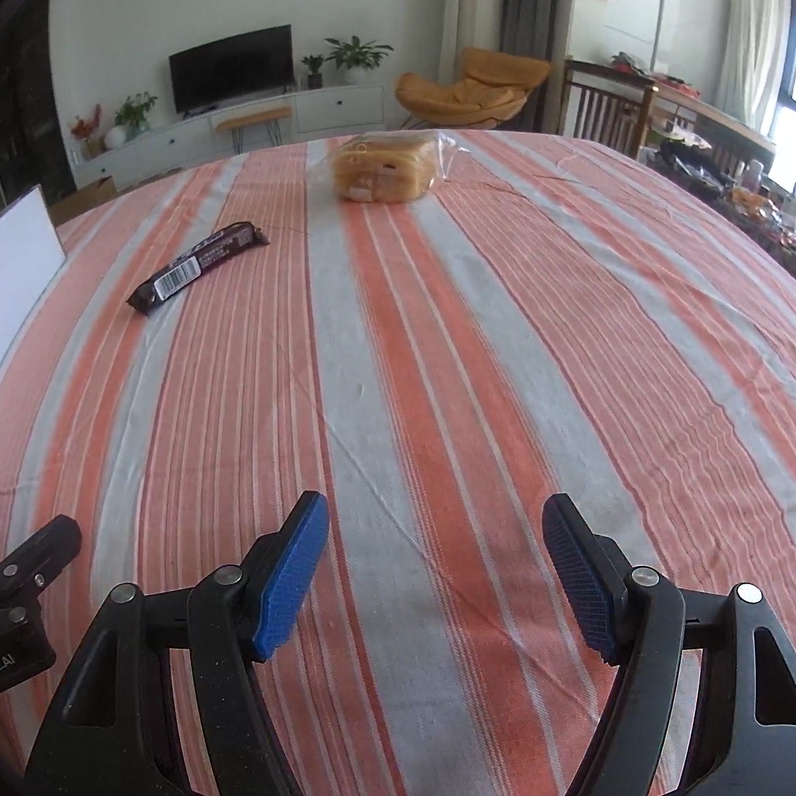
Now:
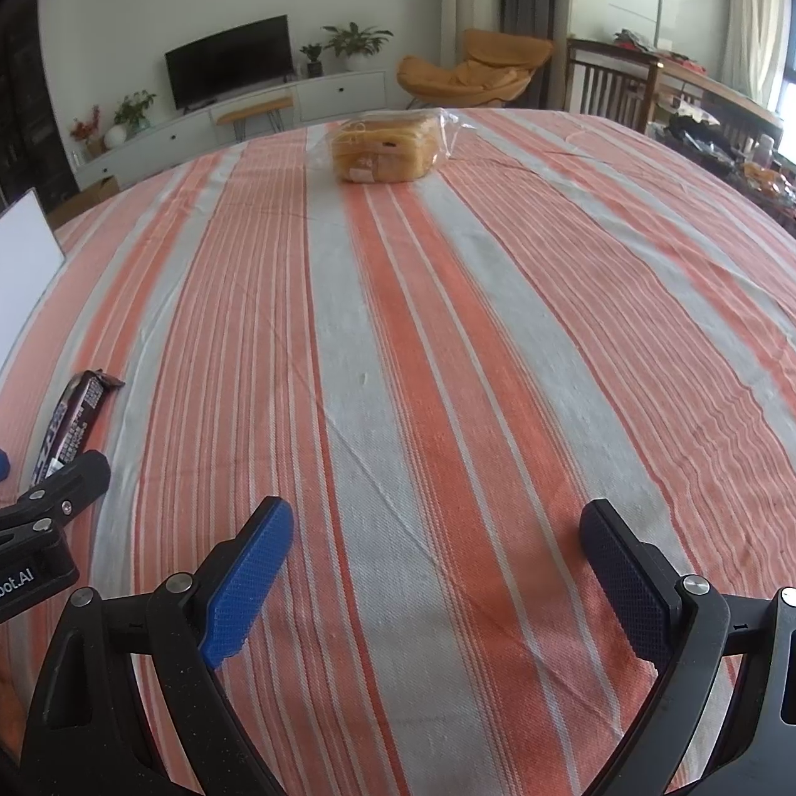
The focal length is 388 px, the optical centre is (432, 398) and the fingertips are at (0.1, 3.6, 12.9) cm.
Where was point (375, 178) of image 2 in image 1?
[374, 198]
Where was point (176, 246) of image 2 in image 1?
[179, 253]
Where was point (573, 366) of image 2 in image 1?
[554, 383]
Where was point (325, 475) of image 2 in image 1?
[324, 477]
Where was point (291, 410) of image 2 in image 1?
[293, 416]
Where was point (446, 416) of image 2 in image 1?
[436, 425]
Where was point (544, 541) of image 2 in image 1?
[524, 539]
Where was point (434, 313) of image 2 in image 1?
[427, 330]
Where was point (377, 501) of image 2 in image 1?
[372, 501]
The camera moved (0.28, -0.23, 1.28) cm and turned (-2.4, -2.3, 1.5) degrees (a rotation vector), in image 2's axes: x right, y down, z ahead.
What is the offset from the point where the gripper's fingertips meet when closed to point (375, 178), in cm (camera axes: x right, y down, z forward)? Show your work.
Match in image 1: (374, 198)
Lens distortion: too large to triangulate
Depth ≈ 25.7 cm
Right of the camera ≈ -4.3 cm
Down from the camera ≈ -16.6 cm
Offset = (right, down, depth) − fingertips = (-4.3, -16.6, 25.7) − (0.1, 3.6, 12.9) = (-4.4, -20.2, 12.8) cm
Is that point where the fingertips would close? no
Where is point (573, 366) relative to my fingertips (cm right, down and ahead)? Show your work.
Match in image 1: (554, 383)
Lens distortion: small
Without the rotation = (554, 383) rotated by (2.4, 2.3, -1.5) degrees = (571, 363)
Disparity in y = 363 − 366 = -3 px, too small to triangulate
Depth ≈ 15.4 cm
Right of the camera ≈ 5.9 cm
Down from the camera ≈ -1.3 cm
Offset = (right, down, depth) − fingertips = (5.9, -1.3, 15.4) − (0.1, 3.6, 12.9) = (5.8, -4.9, 2.5) cm
Is that point where the fingertips would close? no
